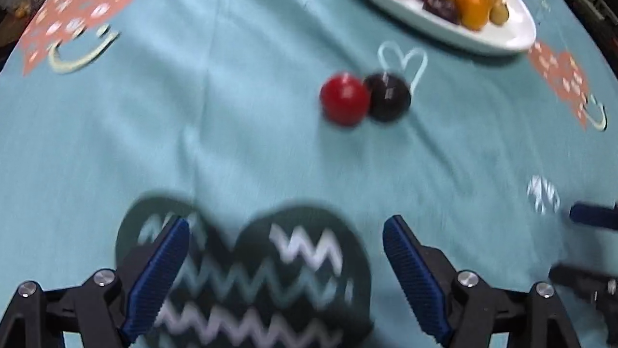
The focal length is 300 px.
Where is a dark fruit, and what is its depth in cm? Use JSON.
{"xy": [391, 96], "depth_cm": 18.0}
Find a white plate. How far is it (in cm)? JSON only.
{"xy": [517, 36], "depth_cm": 24.2}
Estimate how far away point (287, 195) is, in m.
0.161
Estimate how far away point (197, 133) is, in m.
0.177
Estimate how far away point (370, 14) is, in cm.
24.6
